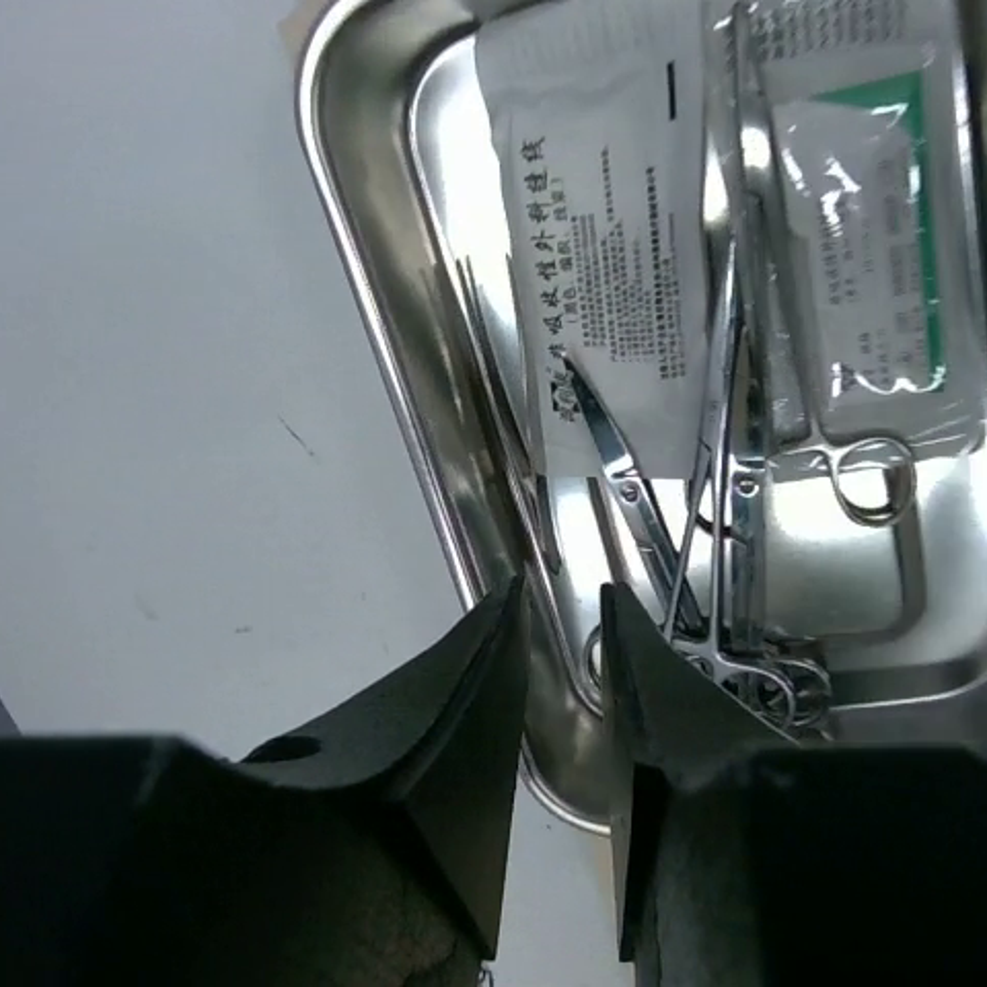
In this image, the small steel tray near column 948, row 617 sits on the gripper's right.
Measured along the approach axis, the fingertips are short of the small steel tray by 5 cm.
